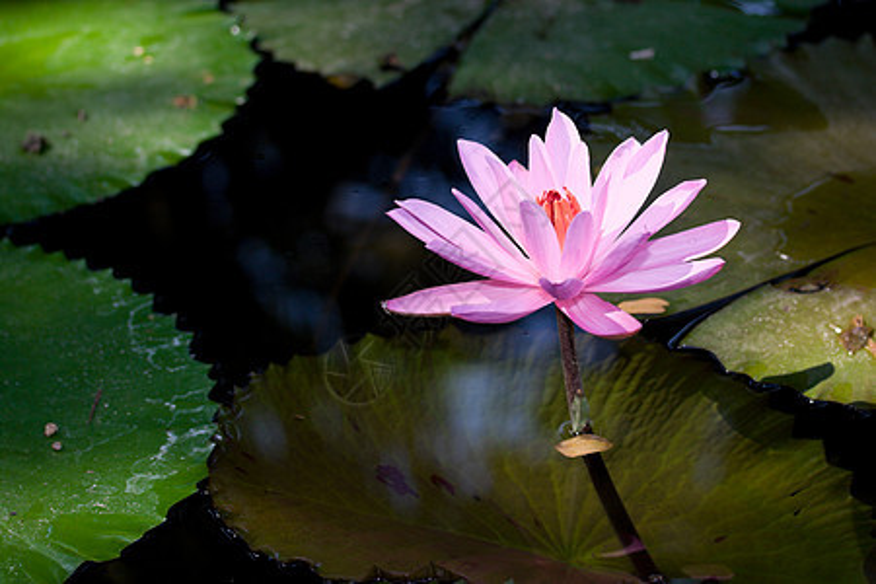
Question: What would a ruler say the pink petal at (454,296) is, lengthwise? (in centimetres) Digits only.
Answer: 6.7

Question: the depth at the dried leaf fragment at (583,444)? (in centimetres) Digits only.
Answer: 50.5

Question: The dried leaf fragment at (583,444) vs the pink water lily flower: which is larger in real life?
Answer: pink water lily flower

